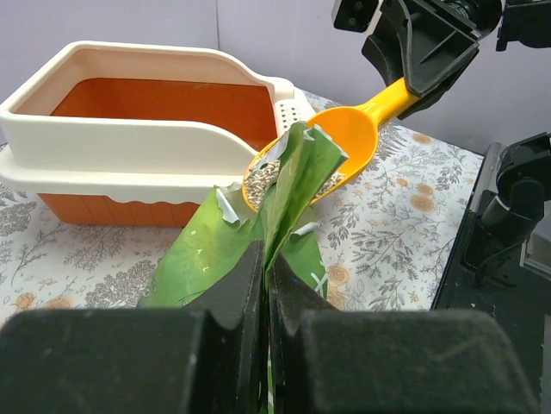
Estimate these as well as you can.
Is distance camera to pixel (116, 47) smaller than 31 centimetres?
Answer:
no
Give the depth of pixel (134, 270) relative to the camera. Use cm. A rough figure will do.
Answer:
42 centimetres
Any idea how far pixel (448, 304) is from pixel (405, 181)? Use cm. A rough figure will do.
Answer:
24 centimetres
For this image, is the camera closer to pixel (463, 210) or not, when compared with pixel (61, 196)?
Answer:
no
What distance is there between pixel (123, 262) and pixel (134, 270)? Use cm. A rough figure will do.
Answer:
2 centimetres
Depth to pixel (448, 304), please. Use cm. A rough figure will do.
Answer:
42 centimetres
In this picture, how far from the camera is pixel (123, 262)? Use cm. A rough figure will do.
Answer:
42 centimetres
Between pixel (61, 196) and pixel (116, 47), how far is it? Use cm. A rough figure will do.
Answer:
25 centimetres
